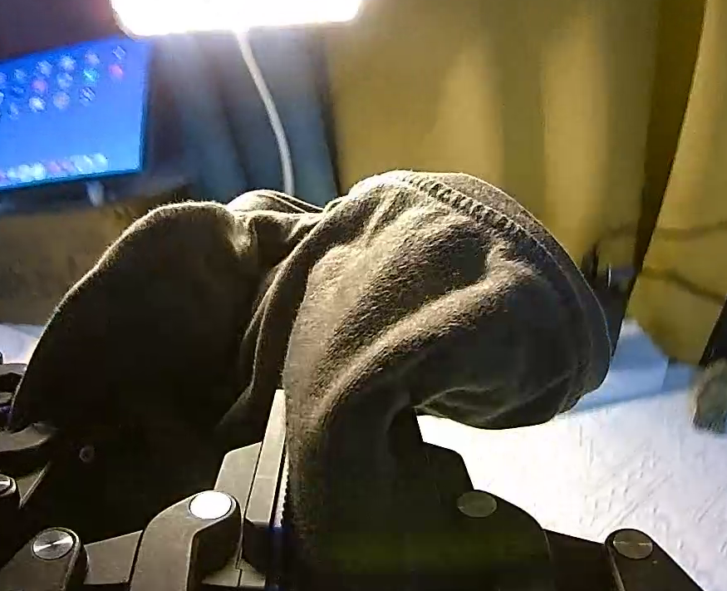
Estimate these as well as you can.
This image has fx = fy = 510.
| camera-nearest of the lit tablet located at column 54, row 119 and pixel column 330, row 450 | pixel column 330, row 450 |
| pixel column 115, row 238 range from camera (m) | 0.422 |
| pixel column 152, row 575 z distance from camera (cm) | 6.2 |
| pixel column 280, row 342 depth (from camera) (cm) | 12.1 |
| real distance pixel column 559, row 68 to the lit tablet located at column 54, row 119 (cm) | 44.9 |
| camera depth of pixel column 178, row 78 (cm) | 39.4 |
